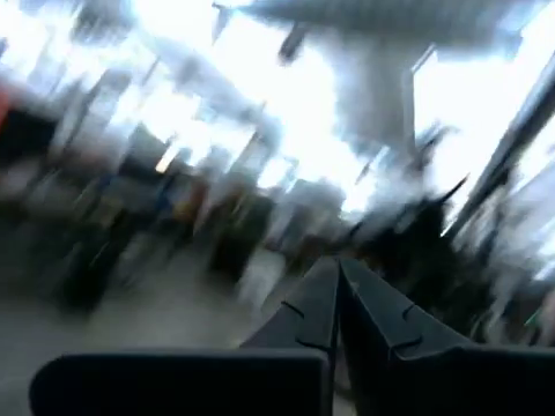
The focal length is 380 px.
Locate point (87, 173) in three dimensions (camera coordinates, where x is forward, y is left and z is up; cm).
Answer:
(377.8, 184.0, 33.0)

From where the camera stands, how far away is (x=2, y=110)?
322.9cm

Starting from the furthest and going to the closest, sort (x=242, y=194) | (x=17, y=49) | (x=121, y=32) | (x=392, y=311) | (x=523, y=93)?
(x=242, y=194), (x=121, y=32), (x=17, y=49), (x=523, y=93), (x=392, y=311)

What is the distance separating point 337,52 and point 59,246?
3.070 metres

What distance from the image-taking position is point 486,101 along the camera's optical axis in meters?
2.923

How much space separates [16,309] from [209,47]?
266.2 centimetres

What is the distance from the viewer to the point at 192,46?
3477 millimetres

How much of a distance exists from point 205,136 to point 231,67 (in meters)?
1.031

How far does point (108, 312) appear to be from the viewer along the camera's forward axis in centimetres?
353.3

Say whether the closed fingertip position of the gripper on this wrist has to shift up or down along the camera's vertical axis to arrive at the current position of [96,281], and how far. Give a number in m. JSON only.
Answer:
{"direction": "down", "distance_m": 0.607}

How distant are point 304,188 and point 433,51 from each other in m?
2.482

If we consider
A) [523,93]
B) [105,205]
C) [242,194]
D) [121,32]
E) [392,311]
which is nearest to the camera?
[392,311]

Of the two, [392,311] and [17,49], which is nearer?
[392,311]

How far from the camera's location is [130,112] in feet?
12.897

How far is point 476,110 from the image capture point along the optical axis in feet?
9.972

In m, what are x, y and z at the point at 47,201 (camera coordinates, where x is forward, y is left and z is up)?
(3.553, 2.079, 0.057)

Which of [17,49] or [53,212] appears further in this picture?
[53,212]

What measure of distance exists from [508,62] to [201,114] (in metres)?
2.953

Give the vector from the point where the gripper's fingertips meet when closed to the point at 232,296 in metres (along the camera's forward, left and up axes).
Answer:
(5.104, 0.622, -1.199)

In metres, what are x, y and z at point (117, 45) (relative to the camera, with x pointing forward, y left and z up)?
(3.578, 1.474, 1.503)

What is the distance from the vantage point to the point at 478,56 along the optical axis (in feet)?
8.503

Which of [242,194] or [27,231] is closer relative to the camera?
[27,231]

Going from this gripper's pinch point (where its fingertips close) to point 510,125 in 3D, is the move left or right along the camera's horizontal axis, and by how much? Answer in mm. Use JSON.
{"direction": "right", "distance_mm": 1603}

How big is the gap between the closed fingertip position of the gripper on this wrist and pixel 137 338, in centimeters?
345.6

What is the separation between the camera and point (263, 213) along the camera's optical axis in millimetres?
4984

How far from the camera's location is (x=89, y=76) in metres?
3.601

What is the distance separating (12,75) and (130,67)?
3.076ft
